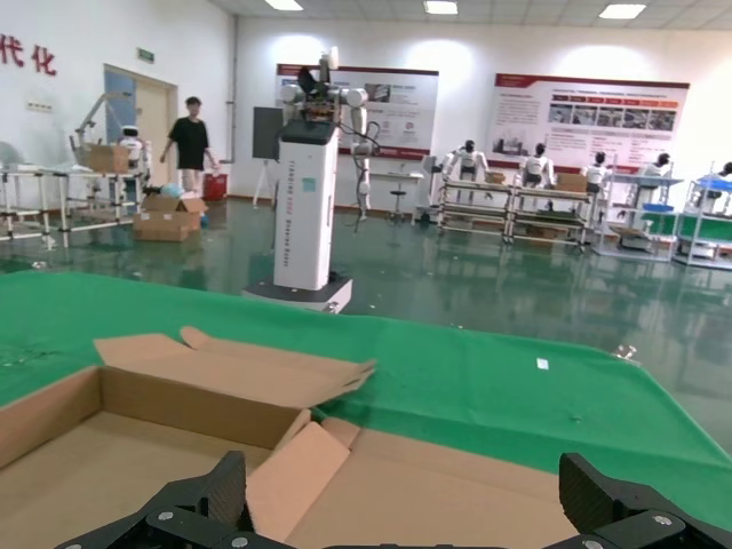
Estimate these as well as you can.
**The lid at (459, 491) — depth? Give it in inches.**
roughly 16.0 inches

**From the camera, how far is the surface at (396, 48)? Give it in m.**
roughly 6.408 meters

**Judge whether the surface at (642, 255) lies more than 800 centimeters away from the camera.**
no

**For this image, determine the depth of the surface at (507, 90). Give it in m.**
roughly 6.310 meters

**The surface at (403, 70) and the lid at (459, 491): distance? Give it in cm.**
roughly 681.9 centimeters

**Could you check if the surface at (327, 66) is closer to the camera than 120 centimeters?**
no

